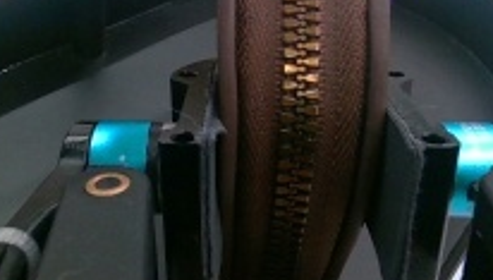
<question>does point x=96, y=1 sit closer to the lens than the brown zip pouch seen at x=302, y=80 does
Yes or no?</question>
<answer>no</answer>
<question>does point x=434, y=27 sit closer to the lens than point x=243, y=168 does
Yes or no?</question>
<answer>no</answer>
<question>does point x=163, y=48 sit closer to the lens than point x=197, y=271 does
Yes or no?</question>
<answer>no</answer>
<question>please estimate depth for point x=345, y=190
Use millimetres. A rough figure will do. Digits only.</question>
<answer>86</answer>
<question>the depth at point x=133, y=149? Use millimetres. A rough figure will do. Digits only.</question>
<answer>83</answer>
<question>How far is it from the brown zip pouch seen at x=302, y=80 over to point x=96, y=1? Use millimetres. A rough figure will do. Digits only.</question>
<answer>124</answer>
